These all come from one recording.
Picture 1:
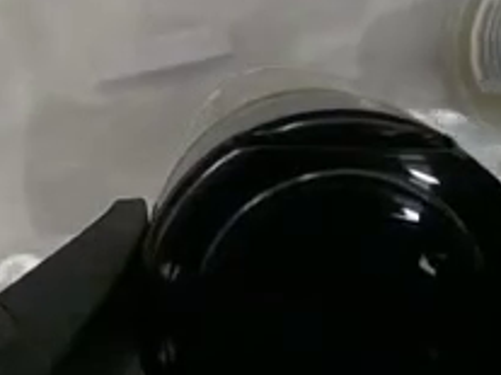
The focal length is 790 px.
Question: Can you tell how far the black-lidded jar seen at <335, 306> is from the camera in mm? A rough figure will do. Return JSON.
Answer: {"answer_mm": 85}

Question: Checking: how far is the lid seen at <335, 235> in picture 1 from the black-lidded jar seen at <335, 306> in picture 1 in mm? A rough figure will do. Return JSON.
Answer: {"answer_mm": 8}

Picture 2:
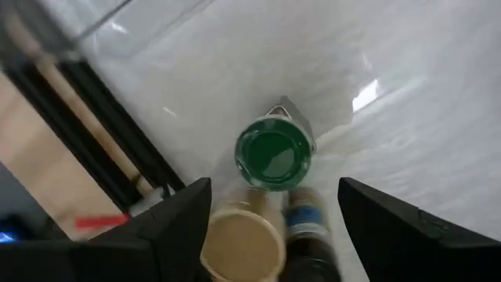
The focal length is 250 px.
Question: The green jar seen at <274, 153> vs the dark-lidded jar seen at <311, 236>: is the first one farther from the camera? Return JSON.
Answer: {"answer": false}

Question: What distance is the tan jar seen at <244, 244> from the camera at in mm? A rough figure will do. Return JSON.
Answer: {"answer_mm": 163}

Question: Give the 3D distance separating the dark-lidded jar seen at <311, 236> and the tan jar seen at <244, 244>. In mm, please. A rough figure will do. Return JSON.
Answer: {"answer_mm": 56}

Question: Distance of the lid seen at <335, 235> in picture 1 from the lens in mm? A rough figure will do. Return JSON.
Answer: {"answer_mm": 84}

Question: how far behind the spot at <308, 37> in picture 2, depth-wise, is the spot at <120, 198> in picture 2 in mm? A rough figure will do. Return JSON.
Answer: {"answer_mm": 60}

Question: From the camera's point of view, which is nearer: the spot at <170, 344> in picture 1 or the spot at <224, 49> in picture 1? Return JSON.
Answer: {"answer": "spot at <170, 344> in picture 1"}

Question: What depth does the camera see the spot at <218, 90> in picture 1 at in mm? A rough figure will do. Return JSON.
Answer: {"answer_mm": 213}

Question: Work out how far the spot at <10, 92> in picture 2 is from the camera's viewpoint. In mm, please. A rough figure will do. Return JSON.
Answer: {"answer_mm": 283}

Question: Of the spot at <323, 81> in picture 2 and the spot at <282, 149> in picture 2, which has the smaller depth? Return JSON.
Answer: {"answer": "spot at <282, 149> in picture 2"}

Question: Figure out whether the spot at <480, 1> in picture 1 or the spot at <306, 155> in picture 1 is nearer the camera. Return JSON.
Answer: {"answer": "spot at <306, 155> in picture 1"}

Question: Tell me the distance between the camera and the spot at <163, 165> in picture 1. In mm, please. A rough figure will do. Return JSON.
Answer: {"answer_mm": 215}

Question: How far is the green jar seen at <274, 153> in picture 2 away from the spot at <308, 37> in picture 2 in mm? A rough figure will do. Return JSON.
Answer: {"answer_mm": 133}

